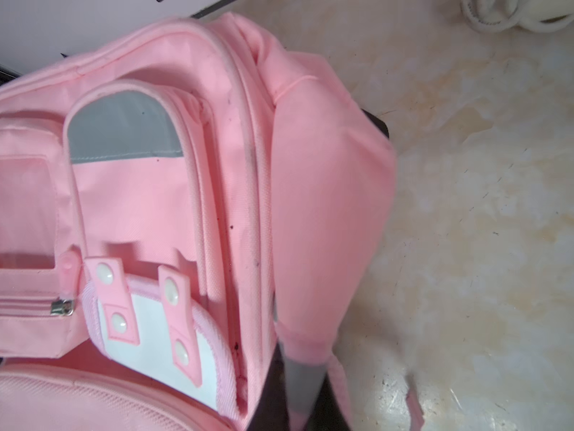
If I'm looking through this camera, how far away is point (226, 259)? 5.1 inches.
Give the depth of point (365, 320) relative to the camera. 10.0 inches.
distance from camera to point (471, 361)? 8.4 inches.
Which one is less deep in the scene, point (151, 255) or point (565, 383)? Point (151, 255).
